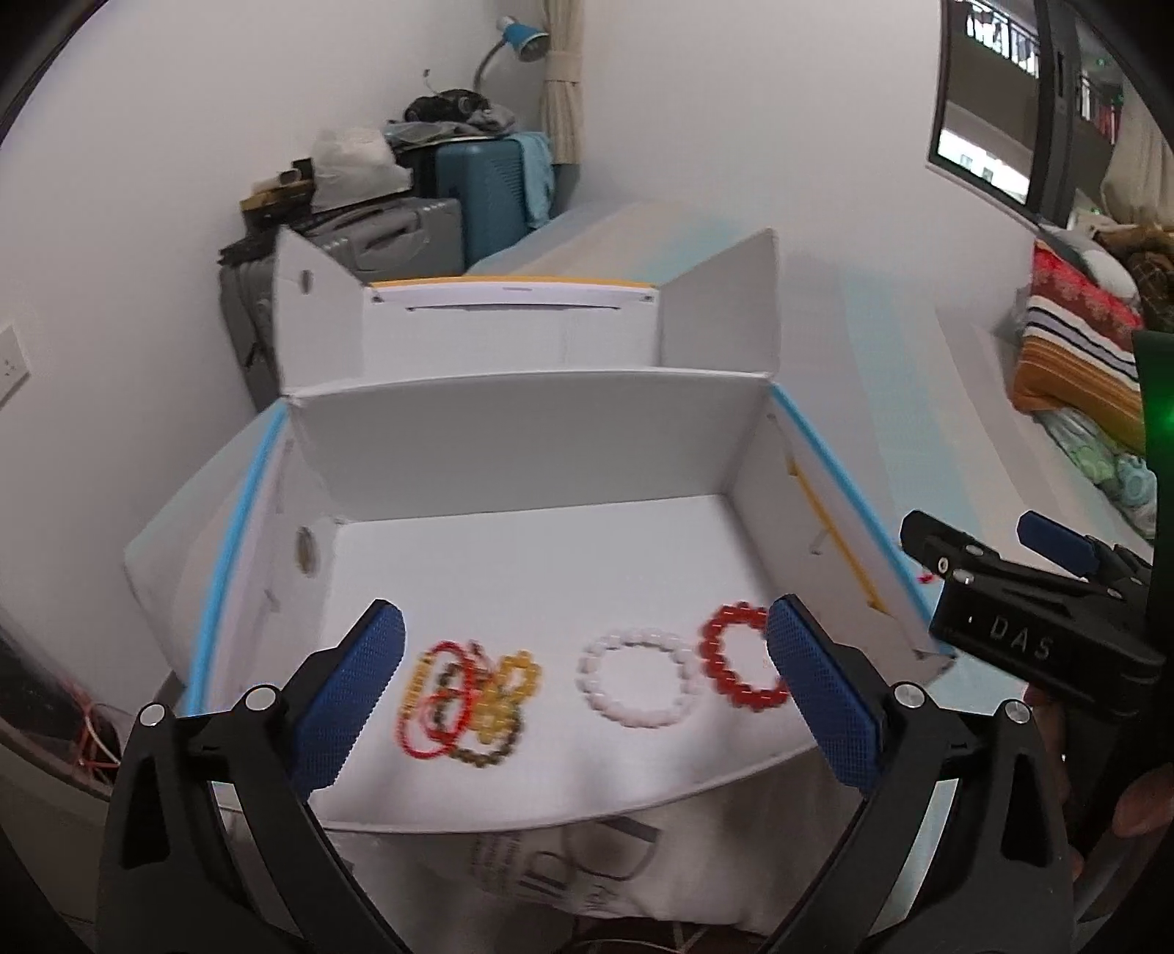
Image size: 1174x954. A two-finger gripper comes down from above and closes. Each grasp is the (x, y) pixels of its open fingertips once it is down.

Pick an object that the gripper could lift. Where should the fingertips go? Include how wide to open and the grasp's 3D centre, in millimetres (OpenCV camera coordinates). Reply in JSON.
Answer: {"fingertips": [[676, 768], [691, 818]], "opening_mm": 26, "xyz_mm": [45, 140, 165]}

